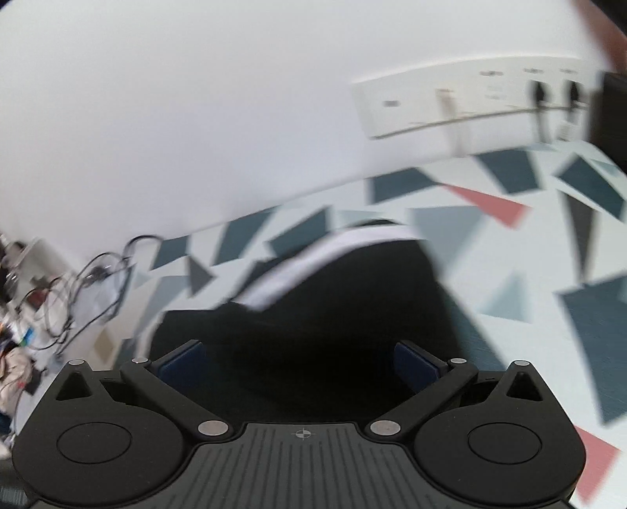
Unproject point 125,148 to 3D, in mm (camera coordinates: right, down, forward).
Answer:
(-341, -241, 464)

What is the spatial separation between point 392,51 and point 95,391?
1.548ft

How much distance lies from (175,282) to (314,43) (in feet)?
1.513

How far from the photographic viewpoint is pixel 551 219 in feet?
0.874

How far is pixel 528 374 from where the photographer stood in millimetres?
68

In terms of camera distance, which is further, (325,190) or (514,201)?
(325,190)

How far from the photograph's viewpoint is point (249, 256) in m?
0.460

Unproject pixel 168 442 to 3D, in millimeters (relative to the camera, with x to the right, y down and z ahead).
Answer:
(-27, 35, 49)

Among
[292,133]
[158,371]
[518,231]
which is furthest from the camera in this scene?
[292,133]

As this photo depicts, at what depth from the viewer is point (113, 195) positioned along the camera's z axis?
0.541 meters

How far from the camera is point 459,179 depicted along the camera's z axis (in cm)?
38.1

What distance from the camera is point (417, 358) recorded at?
10.7 cm

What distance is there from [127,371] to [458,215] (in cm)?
38.4

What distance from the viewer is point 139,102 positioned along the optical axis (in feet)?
1.308

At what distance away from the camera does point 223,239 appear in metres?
0.531

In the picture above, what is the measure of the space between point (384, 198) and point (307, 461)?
0.419 m

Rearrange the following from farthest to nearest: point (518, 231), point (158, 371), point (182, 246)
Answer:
point (182, 246), point (518, 231), point (158, 371)

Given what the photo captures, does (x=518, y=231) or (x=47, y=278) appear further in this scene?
(x=47, y=278)

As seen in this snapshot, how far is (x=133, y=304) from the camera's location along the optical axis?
0.529m

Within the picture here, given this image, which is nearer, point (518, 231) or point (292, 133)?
point (518, 231)

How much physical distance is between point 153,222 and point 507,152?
709 millimetres

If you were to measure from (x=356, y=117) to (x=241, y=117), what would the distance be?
18.1cm

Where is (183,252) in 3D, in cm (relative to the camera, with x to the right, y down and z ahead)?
(-23.8, -4.1, 56.6)
